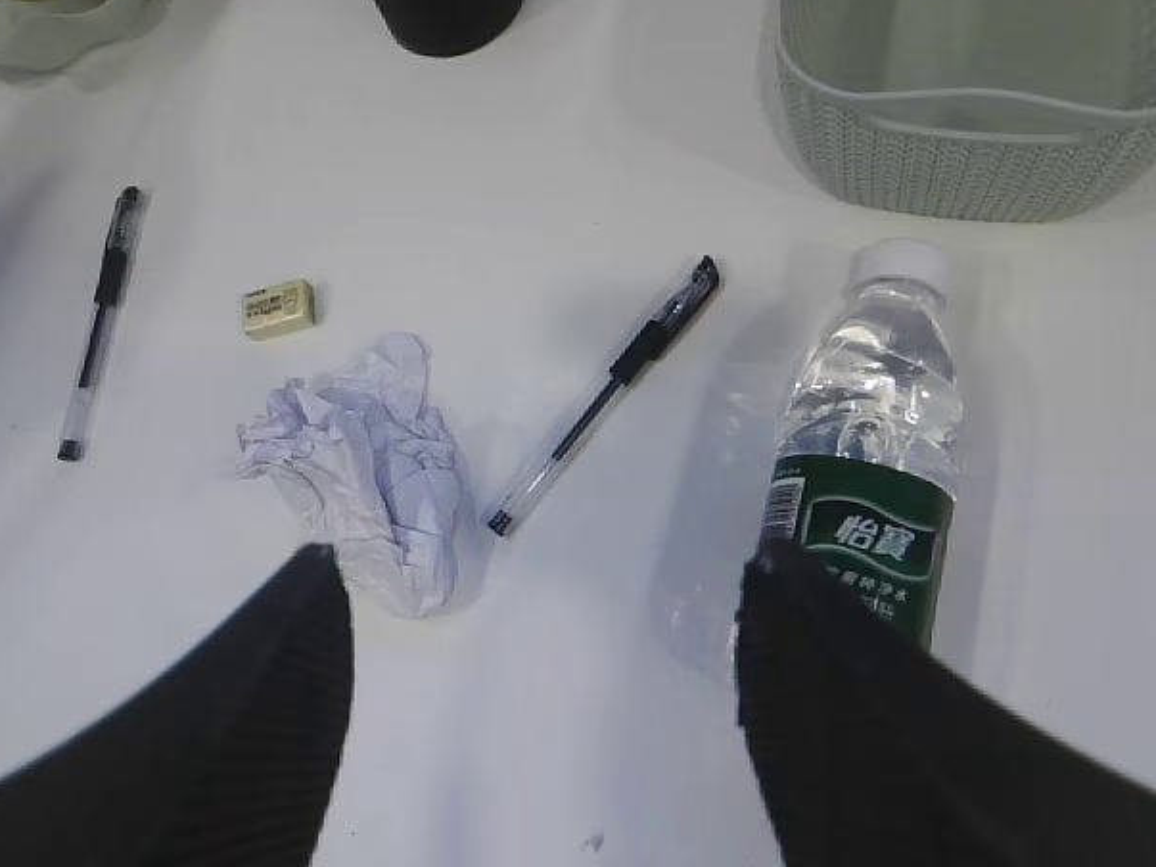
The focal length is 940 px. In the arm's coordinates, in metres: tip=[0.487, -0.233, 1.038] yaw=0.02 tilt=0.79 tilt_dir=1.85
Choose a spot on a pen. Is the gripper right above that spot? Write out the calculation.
Pen: at (610, 394)
Spot straight below the gripper: (694, 652)
Gap right in the picture ≈ -0.029 m
Gap up in the picture ≈ 0.106 m
Picture right, in the arm's axes = (cos(yaw), sin(yaw)) = (cos(0.02), sin(0.02)) = (1.000, 0.020)
Picture up, in the arm's axes = (-sin(yaw), cos(yaw)) = (-0.020, 1.000)
Move = gap right × picture right + gap up × picture up = -0.029 × (1.000, 0.020) + 0.106 × (-0.020, 1.000) = (-0.031, 0.105) m
New position = tip + move = (0.487, -0.233) + (-0.031, 0.105) = (0.456, -0.128) m
Length of the move = √((-0.031)² + 0.105²) = 0.109 m
Lined up (within 0.02 m)? 0.109 ≥ 0.02, so no
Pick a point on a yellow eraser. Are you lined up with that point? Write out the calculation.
Yellow eraser: at (277, 309)
Spot straight below the gripper: (694, 652)
Gap right in the picture ≈ -0.188 m
Gap up in the picture ≈ 0.162 m
Picture right, in the arm's axes = (cos(yaw), sin(yaw)) = (cos(0.02), sin(0.02)) = (1.000, 0.020)
Picture up, in the arm's axes = (-sin(yaw), cos(yaw)) = (-0.020, 1.000)
Move = gap right × picture right + gap up × picture up = -0.188 × (1.000, 0.020) + 0.162 × (-0.020, 1.000) = (-0.191, 0.158) m
New position = tip + move = (0.487, -0.233) + (-0.191, 0.158) = (0.296, -0.075) m
Length of the move = √((-0.191)² + 0.158²) = 0.248 m
Lined up (within 0.02 m)? 0.248 ≥ 0.02, so no
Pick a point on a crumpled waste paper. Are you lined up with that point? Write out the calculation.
Crumpled waste paper: at (372, 467)
Spot straight below the gripper: (694, 652)
Gap right in the picture ≈ -0.115 m
Gap up in the picture ≈ 0.069 m
Picture right, in the arm's axes = (cos(yaw), sin(yaw)) = (cos(0.02), sin(0.02)) = (1.000, 0.020)
Picture up, in the arm's axes = (-sin(yaw), cos(yaw)) = (-0.020, 1.000)
Move = gap right × picture right + gap up × picture up = -0.115 × (1.000, 0.020) + 0.069 × (-0.020, 1.000) = (-0.116, 0.067) m
New position = tip + move = (0.487, -0.233) + (-0.116, 0.067) = (0.371, -0.166) m
Length of the move = √((-0.116)² + 0.067²) = 0.134 m
Lined up (within 0.02 m)? 0.134 ≥ 0.02, so no
